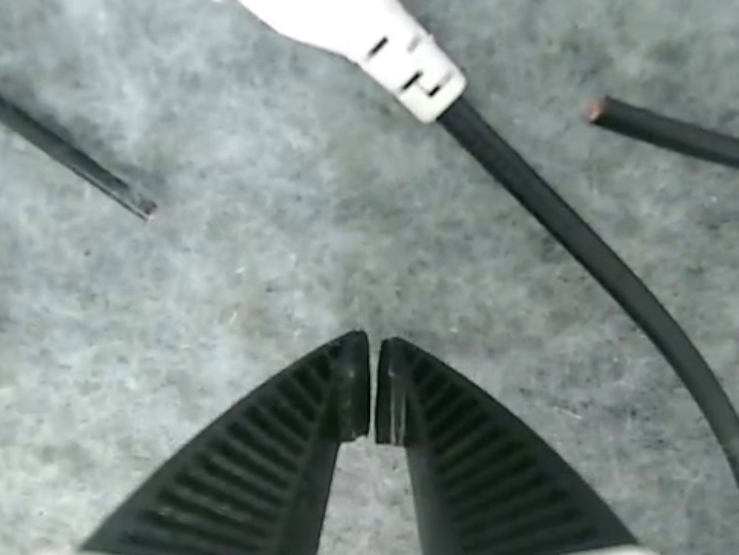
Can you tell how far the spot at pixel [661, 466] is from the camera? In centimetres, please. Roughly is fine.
13 cm

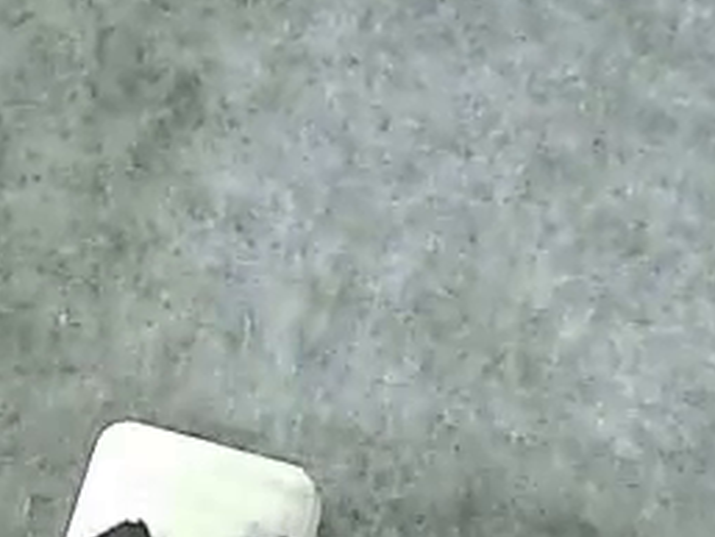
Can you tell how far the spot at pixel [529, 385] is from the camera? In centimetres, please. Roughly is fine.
18 cm

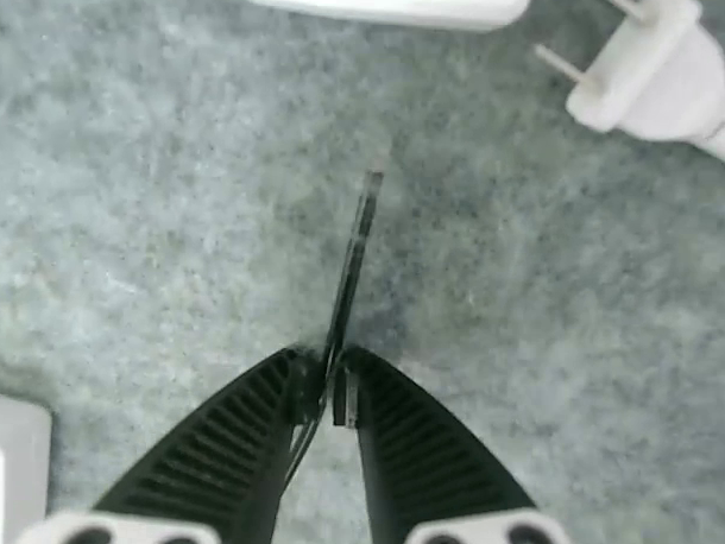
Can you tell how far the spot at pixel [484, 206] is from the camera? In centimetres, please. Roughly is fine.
11 cm

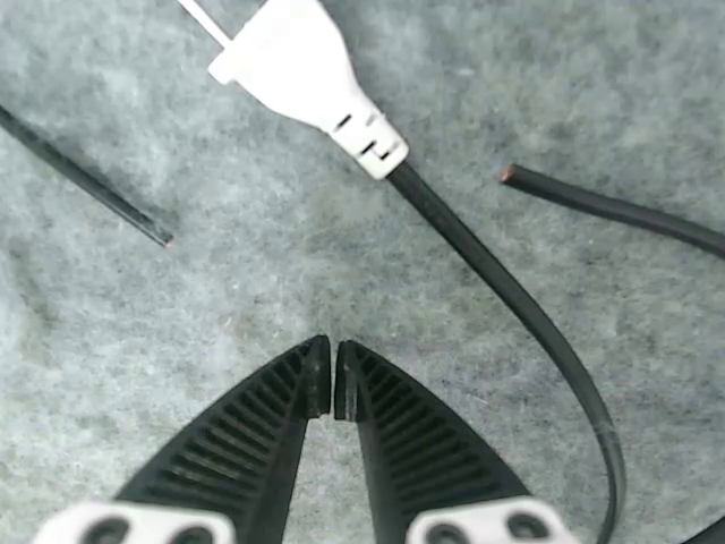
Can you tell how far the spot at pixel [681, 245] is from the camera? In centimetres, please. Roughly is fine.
11 cm

